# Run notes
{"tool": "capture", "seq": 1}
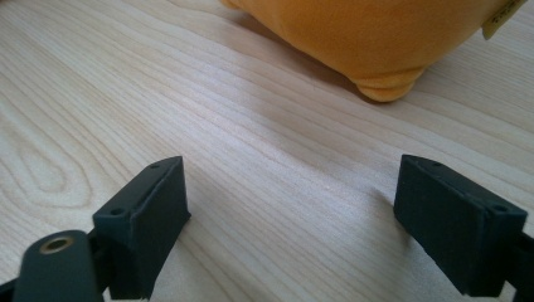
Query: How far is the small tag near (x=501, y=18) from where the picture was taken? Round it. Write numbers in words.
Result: nine centimetres
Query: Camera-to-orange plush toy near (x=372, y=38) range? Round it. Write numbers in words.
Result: nine centimetres
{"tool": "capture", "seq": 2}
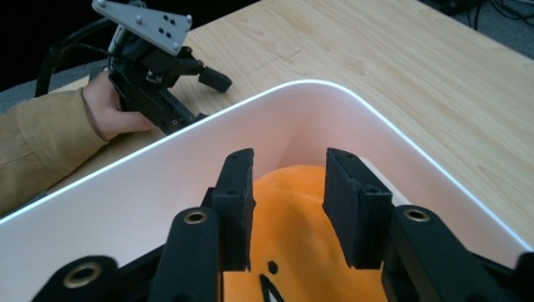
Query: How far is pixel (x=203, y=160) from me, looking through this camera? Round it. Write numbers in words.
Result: seventeen centimetres
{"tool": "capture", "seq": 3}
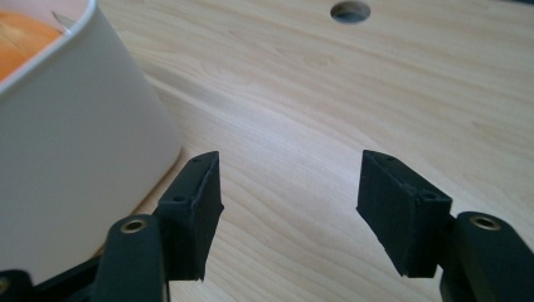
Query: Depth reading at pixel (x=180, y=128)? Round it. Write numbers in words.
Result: twenty-nine centimetres
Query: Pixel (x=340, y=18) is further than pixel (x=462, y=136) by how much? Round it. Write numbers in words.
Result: eleven centimetres
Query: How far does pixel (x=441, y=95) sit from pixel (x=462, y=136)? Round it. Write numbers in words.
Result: five centimetres
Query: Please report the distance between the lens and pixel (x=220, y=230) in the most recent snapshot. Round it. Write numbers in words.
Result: twenty-three centimetres
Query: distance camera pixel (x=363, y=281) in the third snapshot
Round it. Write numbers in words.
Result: twenty centimetres
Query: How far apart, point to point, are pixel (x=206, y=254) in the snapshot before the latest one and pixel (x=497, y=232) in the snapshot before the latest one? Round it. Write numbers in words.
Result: twelve centimetres
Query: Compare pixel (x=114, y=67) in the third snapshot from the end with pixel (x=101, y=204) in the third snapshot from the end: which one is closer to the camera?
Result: pixel (x=101, y=204) in the third snapshot from the end
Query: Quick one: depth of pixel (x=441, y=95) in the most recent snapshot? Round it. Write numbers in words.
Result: twenty-seven centimetres
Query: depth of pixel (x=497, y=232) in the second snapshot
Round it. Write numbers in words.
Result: eleven centimetres
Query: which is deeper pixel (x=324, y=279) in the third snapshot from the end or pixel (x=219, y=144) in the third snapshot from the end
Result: pixel (x=219, y=144) in the third snapshot from the end
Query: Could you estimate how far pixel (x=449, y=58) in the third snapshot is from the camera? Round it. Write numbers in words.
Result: twenty-nine centimetres
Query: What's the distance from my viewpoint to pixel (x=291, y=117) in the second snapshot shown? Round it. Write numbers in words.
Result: eighteen centimetres
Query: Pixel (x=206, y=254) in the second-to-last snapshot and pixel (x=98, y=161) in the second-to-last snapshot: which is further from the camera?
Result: pixel (x=98, y=161) in the second-to-last snapshot
